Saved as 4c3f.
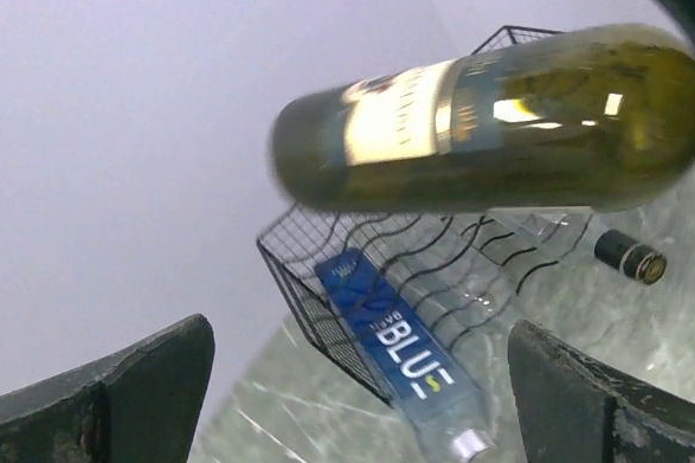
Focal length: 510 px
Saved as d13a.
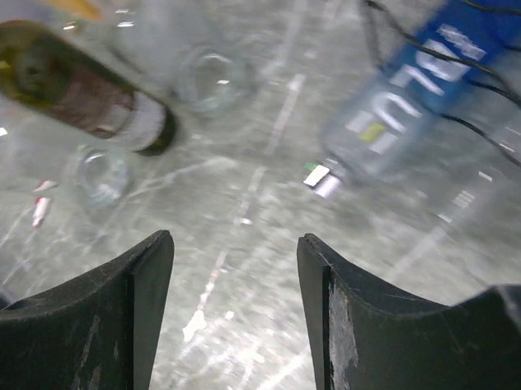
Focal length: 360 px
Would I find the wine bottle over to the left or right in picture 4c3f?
right
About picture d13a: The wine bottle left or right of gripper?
left
